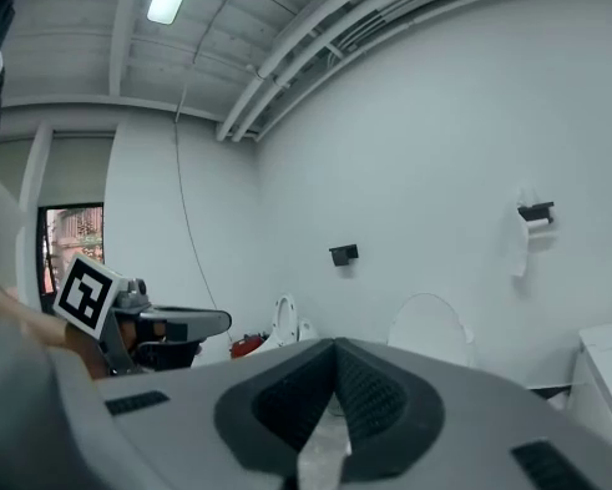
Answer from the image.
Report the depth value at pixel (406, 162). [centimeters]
I'd say 96.9 centimeters.
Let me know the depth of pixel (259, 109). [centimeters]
Close to 161.3 centimeters.
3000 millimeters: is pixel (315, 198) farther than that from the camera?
no
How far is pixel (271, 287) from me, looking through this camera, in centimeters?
Approximately 209.7 centimeters.
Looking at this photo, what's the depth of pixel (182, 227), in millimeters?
Roughly 1640 millimeters from the viewpoint.
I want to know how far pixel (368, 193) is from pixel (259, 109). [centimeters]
139.4 centimeters or so.
